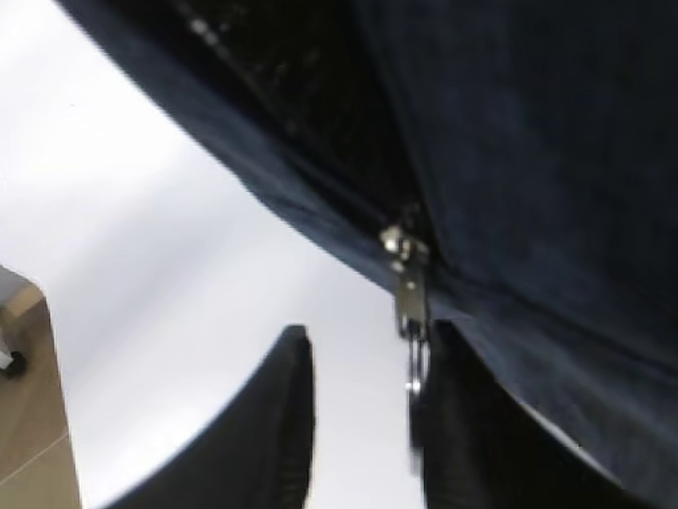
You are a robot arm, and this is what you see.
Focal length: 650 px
Judging from the image, how far is the slider at pixel column 401, row 257 from the surface at column 656, row 259?
Answer:
About 1.6 in
Judging from the image, how far is the surface at column 81, row 456 from the surface at column 359, row 476?
Answer:
About 4.1 in
Judging from the image, how far is the surface at column 318, row 423 from the surface at column 323, row 49?
Answer:
About 5.8 in
Judging from the image, how far is the surface at column 232, row 153 from the surface at column 444, row 436?
Answer:
About 1.9 in
Which of these is closer to the viewer: the surface at column 81, row 456 or the surface at column 232, row 153?
Answer:
The surface at column 232, row 153
i need the depth for the slider at pixel column 401, row 257
Answer:
About 3.5 in
Which is closer: the surface at column 359, row 476, the surface at column 444, row 436?
Answer:
The surface at column 444, row 436
Estimate the camera's range to the surface at column 656, row 259.
Answer:
About 2.0 in
